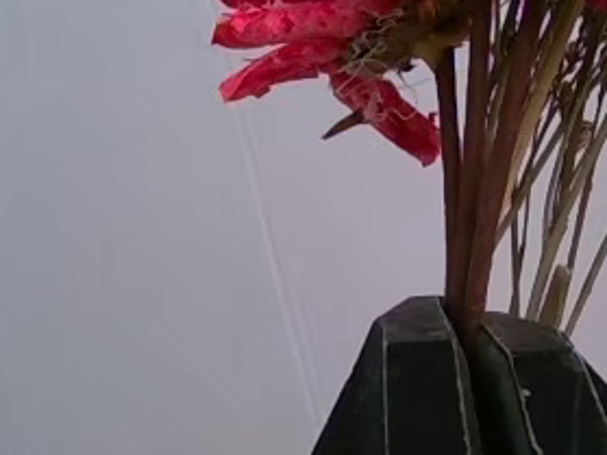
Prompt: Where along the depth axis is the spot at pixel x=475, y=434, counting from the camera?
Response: ~6.8 centimeters

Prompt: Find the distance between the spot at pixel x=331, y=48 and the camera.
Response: ~10.7 centimeters

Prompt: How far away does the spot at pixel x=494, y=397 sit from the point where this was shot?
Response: ~7.5 centimeters

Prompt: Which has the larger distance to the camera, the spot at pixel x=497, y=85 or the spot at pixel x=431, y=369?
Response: the spot at pixel x=497, y=85

